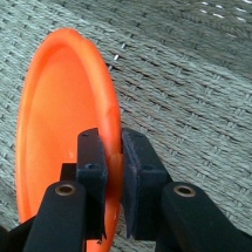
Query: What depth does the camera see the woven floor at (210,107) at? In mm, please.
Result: 196 mm
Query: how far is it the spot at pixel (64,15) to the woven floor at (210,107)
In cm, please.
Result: 15.1 cm
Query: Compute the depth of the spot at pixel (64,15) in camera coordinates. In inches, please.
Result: 9.1 in
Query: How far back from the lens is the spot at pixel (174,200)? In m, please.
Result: 0.066 m
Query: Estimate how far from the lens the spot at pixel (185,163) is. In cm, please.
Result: 19.1 cm
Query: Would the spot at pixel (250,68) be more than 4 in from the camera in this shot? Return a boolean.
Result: True
